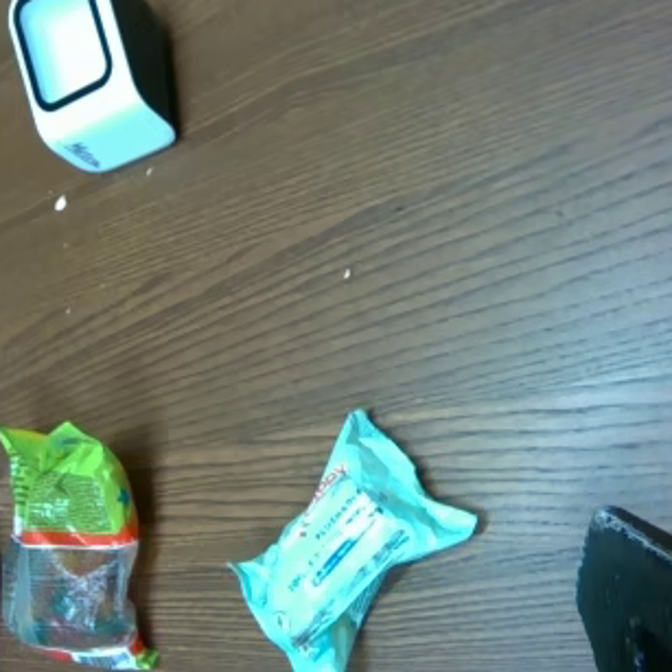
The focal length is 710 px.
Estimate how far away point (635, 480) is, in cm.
31.8
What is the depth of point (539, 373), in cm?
34.9
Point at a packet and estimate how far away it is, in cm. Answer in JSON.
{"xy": [373, 524], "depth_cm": 33.9}
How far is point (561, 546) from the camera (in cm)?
32.9
